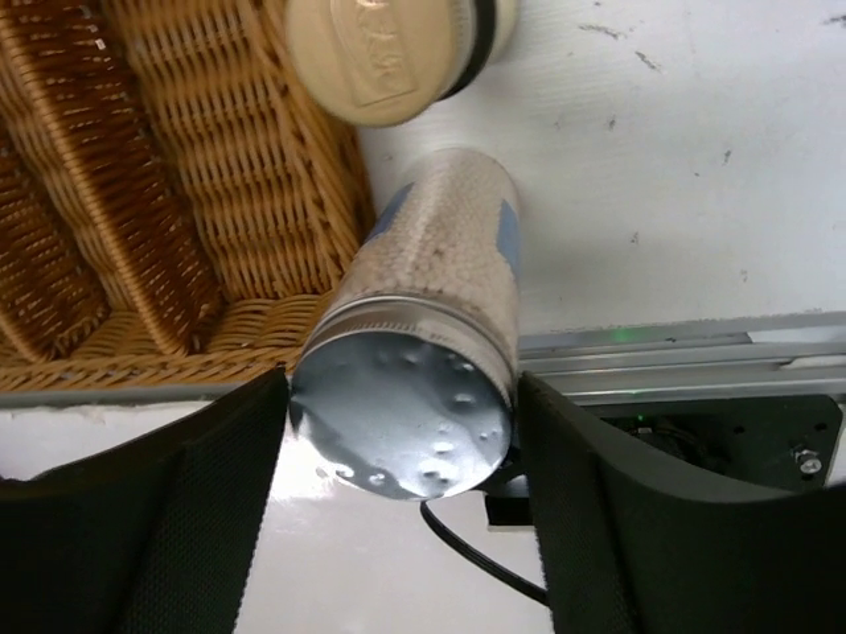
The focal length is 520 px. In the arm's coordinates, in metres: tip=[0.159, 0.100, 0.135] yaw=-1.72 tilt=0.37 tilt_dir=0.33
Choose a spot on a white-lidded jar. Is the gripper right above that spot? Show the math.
White-lidded jar: pixel (403, 382)
Spot straight below the gripper: (401, 382)
Offset right in the image: about 0.005 m
Offset up in the image: about 0.018 m
Image right, in the arm's axes = (cos(yaw), sin(yaw)) = (cos(-1.72), sin(-1.72)) = (-0.149, -0.989)
Image up, in the arm's axes = (-sin(yaw), cos(yaw)) = (0.989, -0.149)
Move = offset right * image right + offset up * image up = 0.005 * (-0.149, -0.989) + 0.018 * (0.989, -0.149) = (0.017, -0.008) m
Target = tip + move = (0.159, 0.100) + (0.017, -0.008) = (0.176, 0.092) m
Distance to move = sqrt(0.017^2 + (-0.008)^2) = 0.019 m
Lined up (within 0.02 m)? 0.019 < 0.02, so yes
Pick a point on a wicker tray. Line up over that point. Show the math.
Wicker tray: pixel (209, 194)
Spot straight below the gripper: (401, 382)
Offset right in the image: about -0.124 m
Offset up in the image: about 0.011 m
Image right, in the arm's axes = (cos(yaw), sin(yaw)) = (cos(-1.72), sin(-1.72)) = (-0.149, -0.989)
Image up, in the arm's axes = (-sin(yaw), cos(yaw)) = (0.989, -0.149)
Move = offset right * image right + offset up * image up = -0.124 * (-0.149, -0.989) + 0.011 * (0.989, -0.149) = (0.029, 0.121) m
Target = tip + move = (0.159, 0.100) + (0.029, 0.121) = (0.188, 0.221) m
Distance to move = sqrt(0.029^2 + 0.121^2) = 0.124 m
Lined up to begin with (within 0.02 m)? 0.124 >= 0.02, so no
